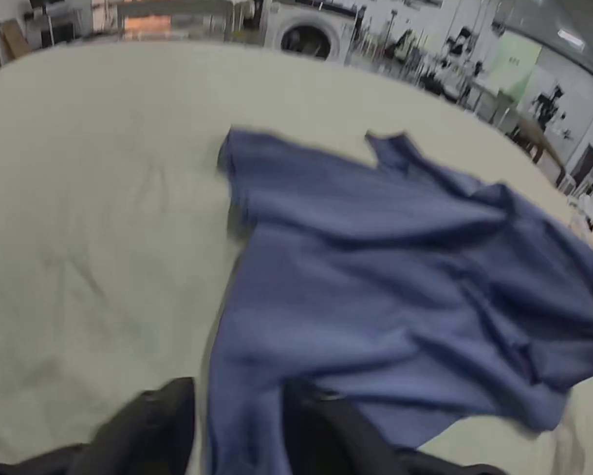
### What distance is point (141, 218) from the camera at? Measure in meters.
0.168m

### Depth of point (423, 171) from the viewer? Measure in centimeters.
31.6cm

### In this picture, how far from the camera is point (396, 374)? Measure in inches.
5.6in

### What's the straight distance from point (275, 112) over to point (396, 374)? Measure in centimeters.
32.0cm

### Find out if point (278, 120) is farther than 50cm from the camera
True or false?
False

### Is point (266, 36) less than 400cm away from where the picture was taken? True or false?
True

